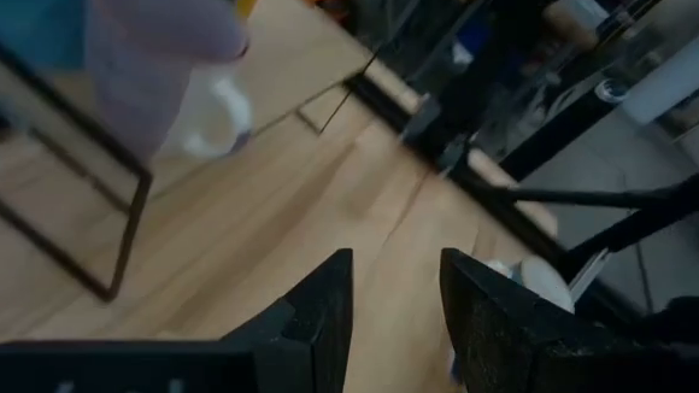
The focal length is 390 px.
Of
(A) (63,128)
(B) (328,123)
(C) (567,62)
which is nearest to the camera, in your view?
(A) (63,128)

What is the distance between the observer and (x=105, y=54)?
211 mm

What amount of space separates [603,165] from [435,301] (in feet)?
14.682

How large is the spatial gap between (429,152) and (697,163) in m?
5.844

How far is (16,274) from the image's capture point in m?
0.325

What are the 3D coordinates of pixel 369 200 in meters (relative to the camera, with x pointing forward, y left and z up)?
(0.605, -0.031, -0.007)

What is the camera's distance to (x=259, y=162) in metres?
0.535

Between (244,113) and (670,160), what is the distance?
6628 millimetres

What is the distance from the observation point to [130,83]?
0.716 feet

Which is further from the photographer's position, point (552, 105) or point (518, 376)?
point (552, 105)

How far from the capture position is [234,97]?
23.7cm

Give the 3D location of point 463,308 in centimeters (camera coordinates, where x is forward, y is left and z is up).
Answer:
(8.5, -2.5, -2.5)

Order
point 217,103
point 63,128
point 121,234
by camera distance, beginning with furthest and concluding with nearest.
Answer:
point 121,234, point 63,128, point 217,103

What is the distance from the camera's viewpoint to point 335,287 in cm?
7.9

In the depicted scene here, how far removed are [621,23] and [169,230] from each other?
4021 mm

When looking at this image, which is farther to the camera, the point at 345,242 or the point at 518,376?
the point at 345,242

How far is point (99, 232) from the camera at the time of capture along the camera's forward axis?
37.6cm

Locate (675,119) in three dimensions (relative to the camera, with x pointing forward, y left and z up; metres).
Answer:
(4.776, -4.168, 0.980)

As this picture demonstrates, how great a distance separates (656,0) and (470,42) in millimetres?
2078

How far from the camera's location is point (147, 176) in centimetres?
23.9

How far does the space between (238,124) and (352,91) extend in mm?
560

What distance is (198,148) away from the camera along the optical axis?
0.269 m

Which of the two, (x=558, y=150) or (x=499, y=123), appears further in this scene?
(x=499, y=123)
